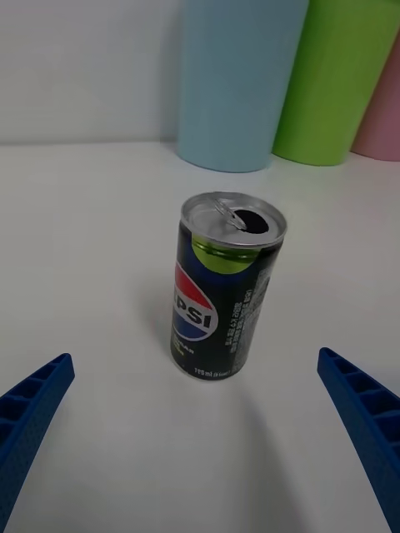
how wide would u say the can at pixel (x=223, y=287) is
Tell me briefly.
The breadth of the can at pixel (x=223, y=287) is about 5 centimetres.
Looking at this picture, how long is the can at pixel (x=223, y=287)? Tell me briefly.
Measured along its longest side, the can at pixel (x=223, y=287) is about 11 centimetres.
